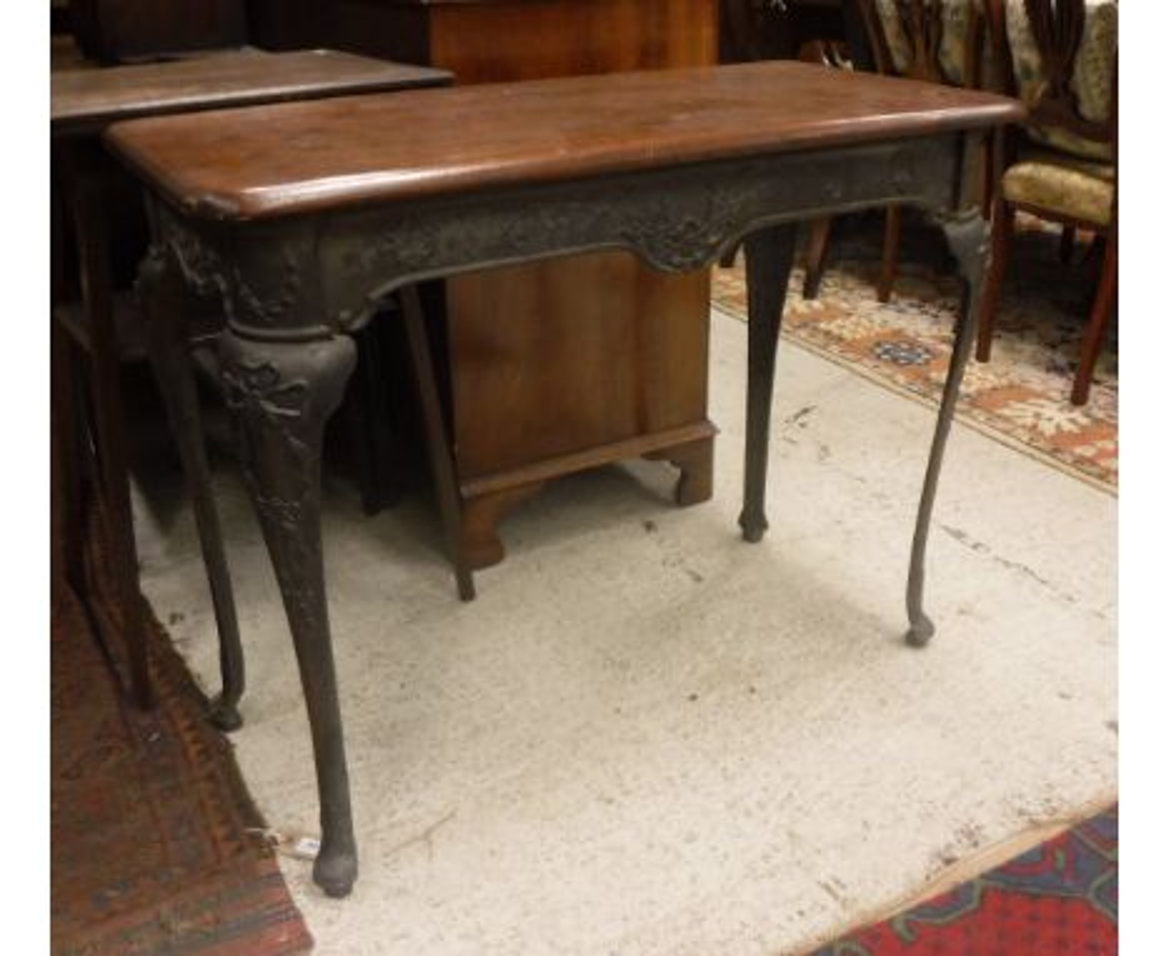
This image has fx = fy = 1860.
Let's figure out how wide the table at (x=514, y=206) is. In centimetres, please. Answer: 99.5 cm
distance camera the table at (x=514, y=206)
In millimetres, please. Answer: 2068 mm
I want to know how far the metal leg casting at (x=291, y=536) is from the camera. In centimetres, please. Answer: 207.2 cm
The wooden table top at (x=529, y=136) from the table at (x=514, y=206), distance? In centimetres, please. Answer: 9.7 cm
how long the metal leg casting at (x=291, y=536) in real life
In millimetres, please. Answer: 597 mm
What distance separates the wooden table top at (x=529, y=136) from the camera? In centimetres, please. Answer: 211.1 cm
